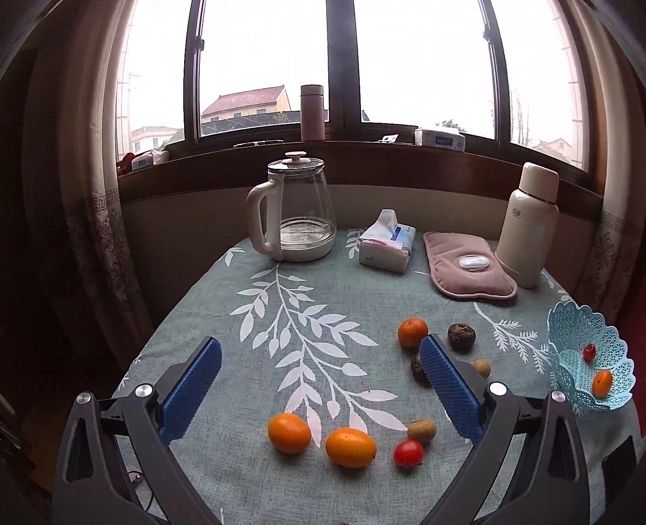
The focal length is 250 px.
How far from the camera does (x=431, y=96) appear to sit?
597 millimetres

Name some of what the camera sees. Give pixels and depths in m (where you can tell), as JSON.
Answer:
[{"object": "tissue pack", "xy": [387, 242], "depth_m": 0.446}, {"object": "sill", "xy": [403, 151], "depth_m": 0.562}, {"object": "pink bottle", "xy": [311, 113], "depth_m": 0.555}, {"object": "glass kettle", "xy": [292, 210]}, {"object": "tablecloth", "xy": [226, 323], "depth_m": 0.329}, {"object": "cream flask", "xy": [527, 230], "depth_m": 0.352}]

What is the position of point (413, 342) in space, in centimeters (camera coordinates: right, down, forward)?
(11.4, 9.3, 28.3)

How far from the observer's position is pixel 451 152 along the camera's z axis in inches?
21.12

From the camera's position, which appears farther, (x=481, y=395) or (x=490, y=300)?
(x=490, y=300)

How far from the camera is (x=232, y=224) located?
0.71 m

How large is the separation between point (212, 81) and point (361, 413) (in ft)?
3.34

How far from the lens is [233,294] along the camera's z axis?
384 millimetres

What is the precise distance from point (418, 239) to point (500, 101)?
58.5cm

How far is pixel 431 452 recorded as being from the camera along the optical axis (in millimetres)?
171

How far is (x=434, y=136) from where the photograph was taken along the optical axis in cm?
53.0

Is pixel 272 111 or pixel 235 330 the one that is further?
pixel 272 111

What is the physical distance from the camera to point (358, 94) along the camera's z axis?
0.62m

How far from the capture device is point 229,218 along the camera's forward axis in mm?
700

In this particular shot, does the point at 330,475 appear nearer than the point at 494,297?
Yes

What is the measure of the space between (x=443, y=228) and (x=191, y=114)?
90.2 centimetres

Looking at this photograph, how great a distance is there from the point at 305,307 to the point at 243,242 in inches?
11.97

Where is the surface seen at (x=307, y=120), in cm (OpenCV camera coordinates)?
(-3.3, -38.1, 56.7)
